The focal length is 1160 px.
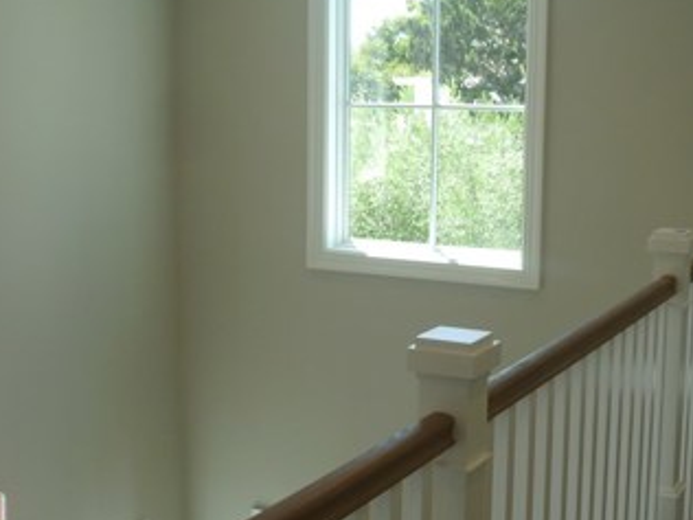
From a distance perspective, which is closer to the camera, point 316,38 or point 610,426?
point 610,426

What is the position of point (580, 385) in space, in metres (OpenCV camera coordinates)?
(0.54, 0.29, 2.68)

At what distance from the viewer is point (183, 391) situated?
22.8 ft

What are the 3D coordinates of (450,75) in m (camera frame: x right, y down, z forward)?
(0.55, -0.97, 6.12)

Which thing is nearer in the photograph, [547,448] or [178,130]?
[547,448]

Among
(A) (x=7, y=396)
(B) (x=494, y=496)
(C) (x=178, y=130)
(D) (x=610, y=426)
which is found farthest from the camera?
(C) (x=178, y=130)

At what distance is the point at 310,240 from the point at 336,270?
23 centimetres

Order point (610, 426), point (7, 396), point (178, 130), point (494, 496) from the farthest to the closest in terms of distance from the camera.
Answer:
point (178, 130) > point (7, 396) > point (610, 426) > point (494, 496)

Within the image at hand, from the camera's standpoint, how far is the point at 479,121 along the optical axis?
19.9 ft

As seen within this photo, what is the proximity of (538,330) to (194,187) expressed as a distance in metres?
2.19

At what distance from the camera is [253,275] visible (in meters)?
6.65

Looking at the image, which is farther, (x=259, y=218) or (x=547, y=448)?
(x=259, y=218)

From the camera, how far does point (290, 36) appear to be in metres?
6.33

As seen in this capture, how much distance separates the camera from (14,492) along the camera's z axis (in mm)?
5794

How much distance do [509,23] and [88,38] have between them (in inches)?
85.3

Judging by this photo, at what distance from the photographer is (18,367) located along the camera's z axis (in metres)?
5.76

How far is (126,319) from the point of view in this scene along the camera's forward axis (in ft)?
21.3

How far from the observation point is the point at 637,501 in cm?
330

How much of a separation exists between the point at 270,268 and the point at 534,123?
175 cm

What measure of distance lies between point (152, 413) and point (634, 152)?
10.2 ft

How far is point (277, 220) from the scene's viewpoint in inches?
257

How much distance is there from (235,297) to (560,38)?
2.38m

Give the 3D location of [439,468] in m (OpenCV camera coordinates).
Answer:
(0.17, 0.37, 2.09)
